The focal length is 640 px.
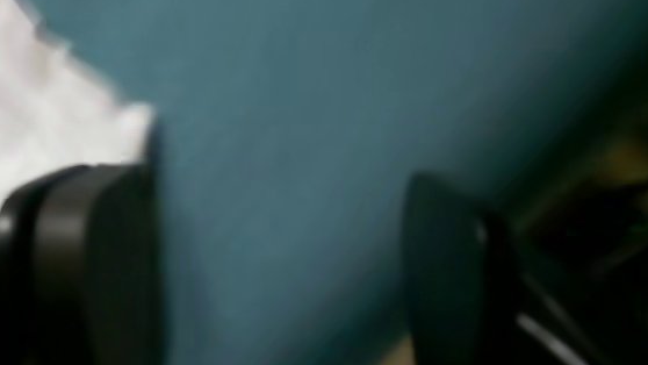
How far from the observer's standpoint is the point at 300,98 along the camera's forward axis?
0.161 meters

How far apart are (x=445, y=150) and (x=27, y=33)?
0.483 ft

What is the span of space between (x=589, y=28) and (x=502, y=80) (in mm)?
19

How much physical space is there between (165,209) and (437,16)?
8.4cm

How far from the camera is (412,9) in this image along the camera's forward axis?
0.153 metres

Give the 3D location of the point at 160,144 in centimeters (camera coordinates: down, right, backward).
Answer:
(-1.0, -4.6, -17.7)

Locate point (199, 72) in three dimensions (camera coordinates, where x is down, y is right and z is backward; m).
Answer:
(-0.030, -0.035, -0.177)

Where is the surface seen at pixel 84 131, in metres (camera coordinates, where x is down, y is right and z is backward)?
(-0.015, -0.072, -0.187)

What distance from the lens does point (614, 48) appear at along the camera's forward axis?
136mm

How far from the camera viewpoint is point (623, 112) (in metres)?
0.140

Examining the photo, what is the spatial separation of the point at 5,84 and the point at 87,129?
0.043 meters

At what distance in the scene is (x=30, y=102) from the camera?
200mm

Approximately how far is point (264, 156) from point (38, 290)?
8.8 centimetres

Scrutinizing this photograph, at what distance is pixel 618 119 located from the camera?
140 millimetres

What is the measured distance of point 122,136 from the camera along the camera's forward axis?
0.588 ft

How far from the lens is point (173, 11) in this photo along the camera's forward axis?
0.187m

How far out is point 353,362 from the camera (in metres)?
0.143
